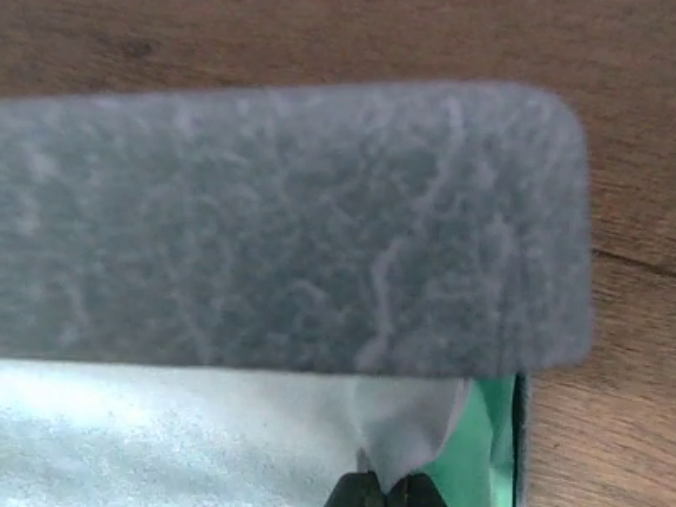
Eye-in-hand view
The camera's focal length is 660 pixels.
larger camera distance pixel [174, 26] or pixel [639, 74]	pixel [174, 26]
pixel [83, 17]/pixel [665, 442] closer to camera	pixel [665, 442]
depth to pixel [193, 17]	126 mm
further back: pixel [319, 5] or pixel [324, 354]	pixel [319, 5]
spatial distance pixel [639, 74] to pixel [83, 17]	104 mm
